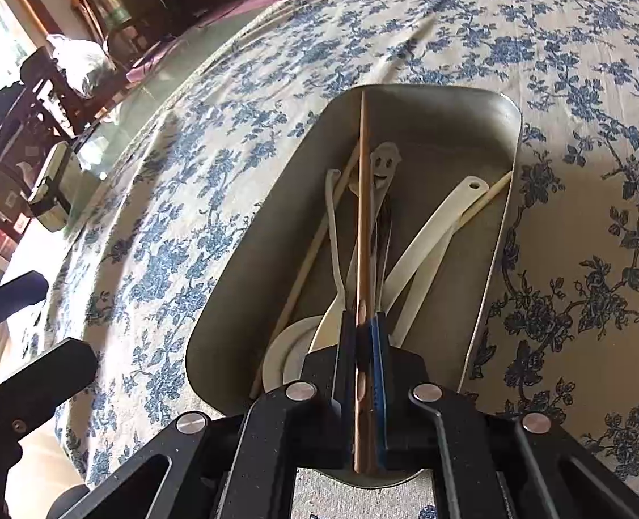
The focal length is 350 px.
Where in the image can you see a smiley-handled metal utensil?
(384,167)

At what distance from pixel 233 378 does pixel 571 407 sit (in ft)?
0.571

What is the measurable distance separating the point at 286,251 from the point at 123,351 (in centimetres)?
17.3

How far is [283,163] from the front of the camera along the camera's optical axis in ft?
0.938

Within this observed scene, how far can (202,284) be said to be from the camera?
253mm

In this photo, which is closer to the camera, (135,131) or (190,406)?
(190,406)

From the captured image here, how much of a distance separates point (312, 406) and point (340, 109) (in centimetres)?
19.4

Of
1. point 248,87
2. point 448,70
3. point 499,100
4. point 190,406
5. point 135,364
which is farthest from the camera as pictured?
point 248,87

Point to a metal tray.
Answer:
(500, 229)

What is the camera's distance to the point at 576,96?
20.6cm

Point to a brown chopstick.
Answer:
(363, 206)

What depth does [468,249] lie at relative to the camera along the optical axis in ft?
0.609

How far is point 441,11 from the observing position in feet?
1.133

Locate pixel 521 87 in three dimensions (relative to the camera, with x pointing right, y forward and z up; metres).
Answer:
(0.167, 0.231, 0.144)

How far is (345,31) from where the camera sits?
15.40 inches

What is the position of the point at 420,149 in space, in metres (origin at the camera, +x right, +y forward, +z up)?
(0.070, 0.231, 0.078)

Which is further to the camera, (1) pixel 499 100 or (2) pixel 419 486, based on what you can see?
(1) pixel 499 100

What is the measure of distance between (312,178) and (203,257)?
11.3 cm

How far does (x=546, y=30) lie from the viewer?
0.854ft

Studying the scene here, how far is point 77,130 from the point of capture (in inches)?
46.06
